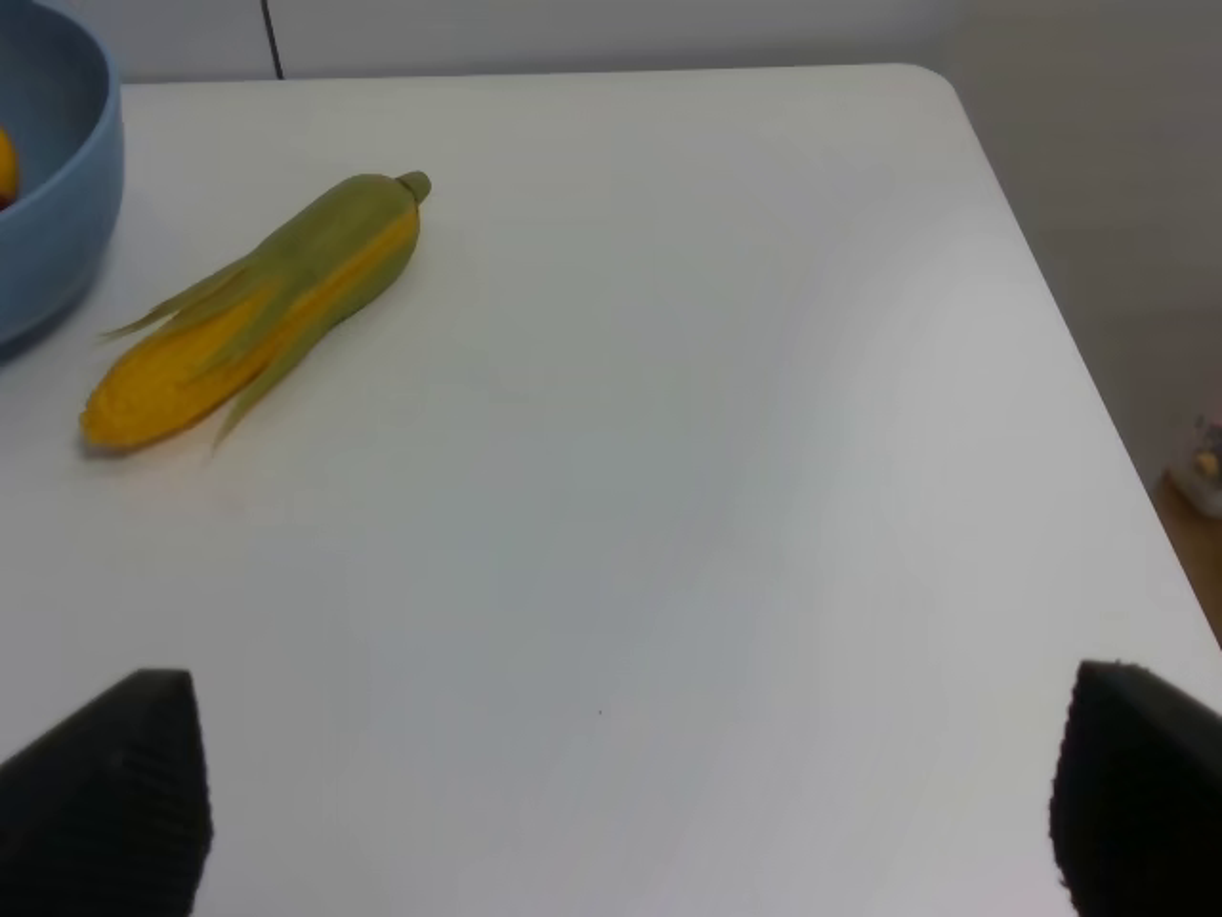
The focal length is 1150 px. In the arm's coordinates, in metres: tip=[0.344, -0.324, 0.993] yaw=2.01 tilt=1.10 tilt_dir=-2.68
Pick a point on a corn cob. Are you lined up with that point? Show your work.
Corn cob: pixel (260, 304)
Going straight down, the gripper lands: below the picture
Error right in the picture ≈ -0.158 m
Error up in the picture ≈ 0.312 m
Picture right, in the arm's axes = (cos(yaw), sin(yaw)) = (cos(2.01), sin(2.01)) = (-0.425, 0.905)
Picture up, in the arm's axes = (-sin(yaw), cos(yaw)) = (-0.905, -0.425)
Move = error right × picture right + error up × picture up = -0.158 × (-0.425, 0.905) + 0.312 × (-0.905, -0.425) = (-0.215, -0.276) m
Goal = tip + move = (0.344, -0.324) + (-0.215, -0.276) = (0.129, -0.600) m
Distance to move = √((-0.215)² + (-0.276)²) = 0.350 m
Lined up (within 0.02 m)? 0.350 ≥ 0.02, so no
